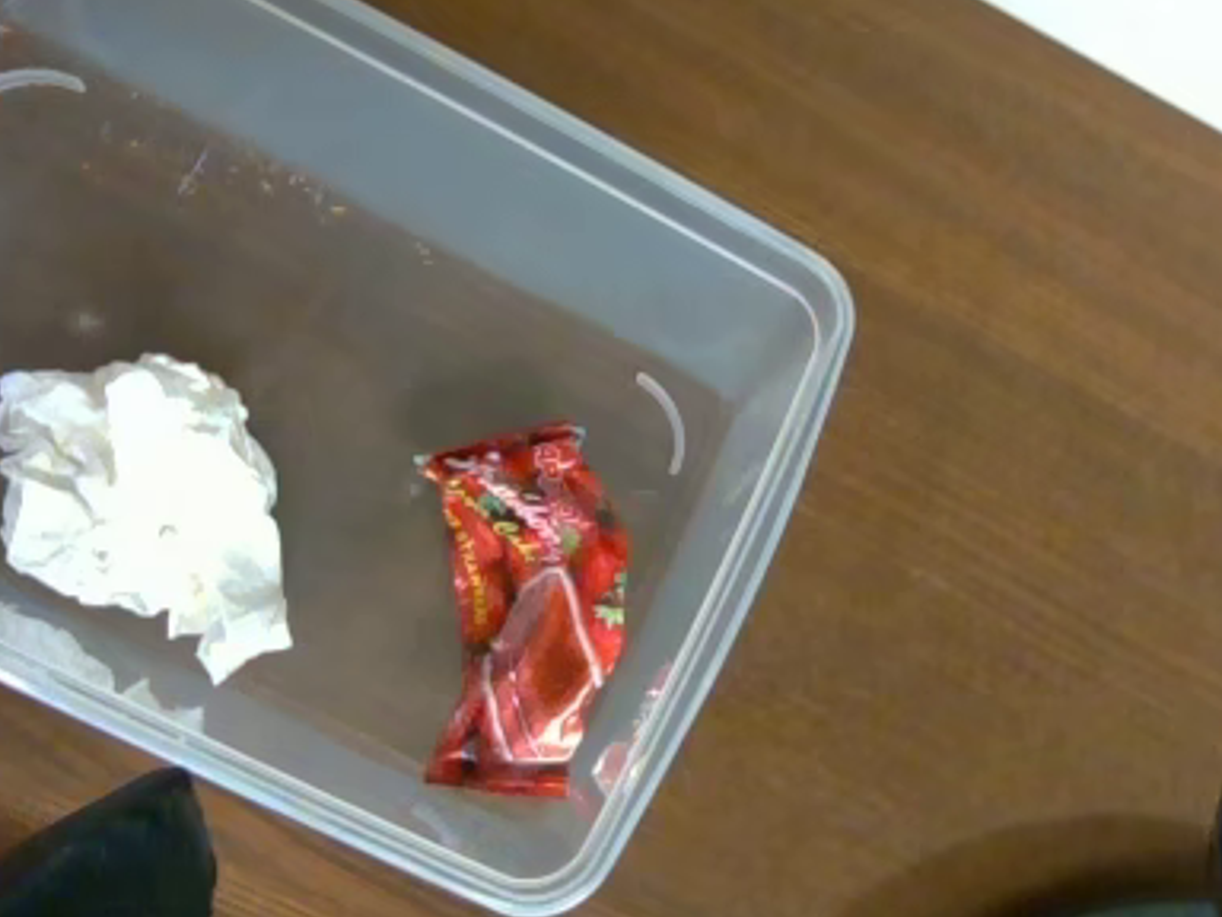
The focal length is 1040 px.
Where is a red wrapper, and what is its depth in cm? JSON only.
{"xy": [536, 533], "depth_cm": 32.2}
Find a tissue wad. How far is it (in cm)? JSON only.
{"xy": [138, 526], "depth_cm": 29.4}
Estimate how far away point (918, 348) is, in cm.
40.1
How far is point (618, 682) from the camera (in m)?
0.314
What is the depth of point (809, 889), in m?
0.341
